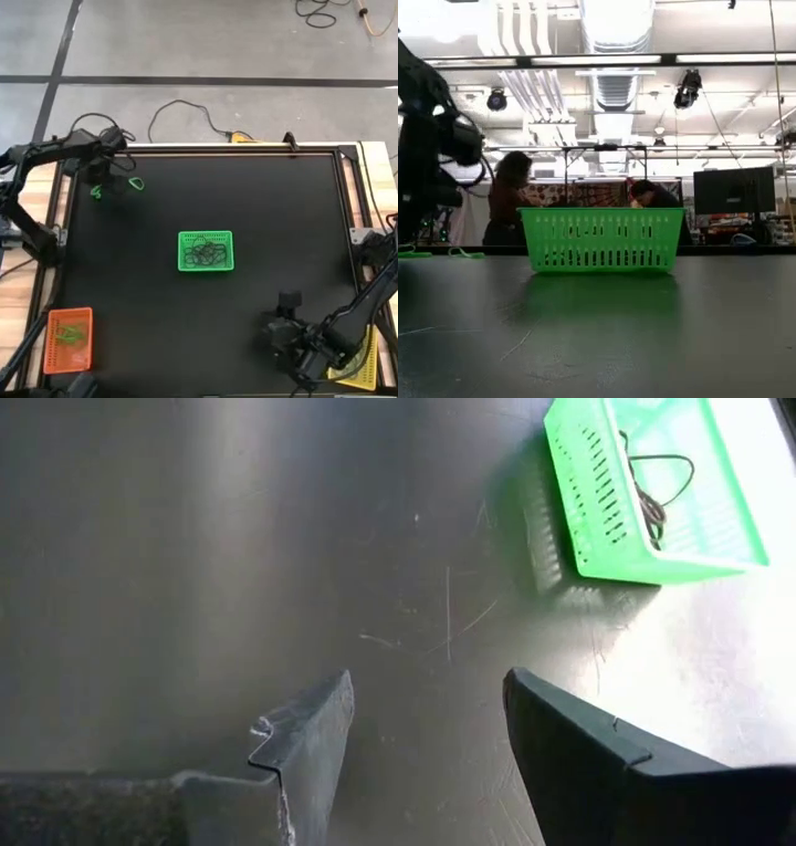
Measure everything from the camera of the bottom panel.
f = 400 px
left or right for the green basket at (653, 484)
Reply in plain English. Going by the photo, right.
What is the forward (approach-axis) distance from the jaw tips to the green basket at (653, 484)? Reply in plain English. Close to 222 millimeters.
